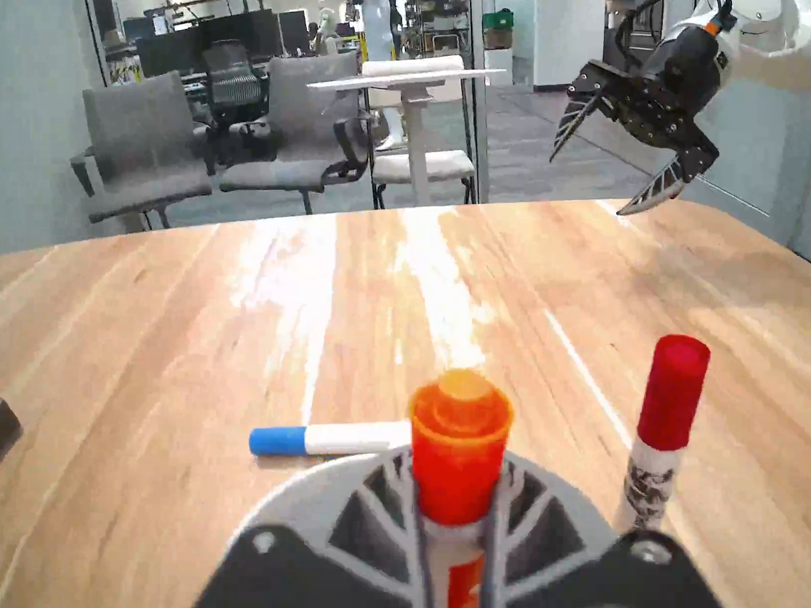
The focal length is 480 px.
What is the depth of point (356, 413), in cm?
31.8
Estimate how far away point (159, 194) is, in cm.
183.9
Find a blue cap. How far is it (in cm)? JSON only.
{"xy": [287, 440], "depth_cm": 27.9}
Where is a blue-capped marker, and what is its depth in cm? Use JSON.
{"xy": [371, 436], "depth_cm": 27.9}
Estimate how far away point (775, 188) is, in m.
1.84
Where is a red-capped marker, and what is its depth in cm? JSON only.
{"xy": [674, 385], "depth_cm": 14.1}
